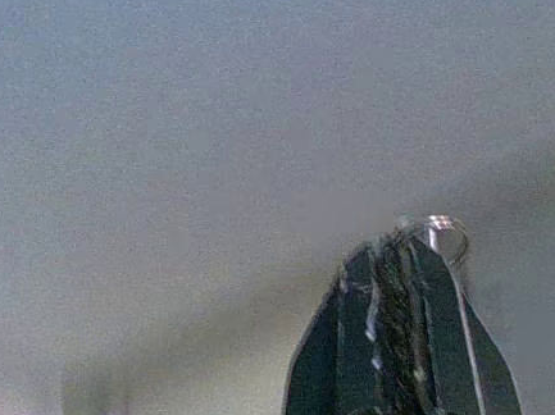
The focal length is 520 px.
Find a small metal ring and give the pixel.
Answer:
[447,236]

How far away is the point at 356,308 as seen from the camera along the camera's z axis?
79mm

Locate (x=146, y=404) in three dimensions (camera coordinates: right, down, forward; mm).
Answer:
(-195, 294, 815)

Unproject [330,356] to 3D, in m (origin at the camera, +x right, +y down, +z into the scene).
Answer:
(0.007, 0.021, 0.073)

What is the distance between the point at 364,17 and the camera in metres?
0.393

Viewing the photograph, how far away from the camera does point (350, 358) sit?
72 mm

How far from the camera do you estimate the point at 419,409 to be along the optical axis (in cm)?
6.6

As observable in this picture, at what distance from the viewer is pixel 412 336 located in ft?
0.241

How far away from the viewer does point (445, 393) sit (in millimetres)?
67

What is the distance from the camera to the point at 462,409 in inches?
2.58

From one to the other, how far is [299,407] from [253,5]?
33.7 cm

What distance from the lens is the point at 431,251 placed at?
0.085 metres
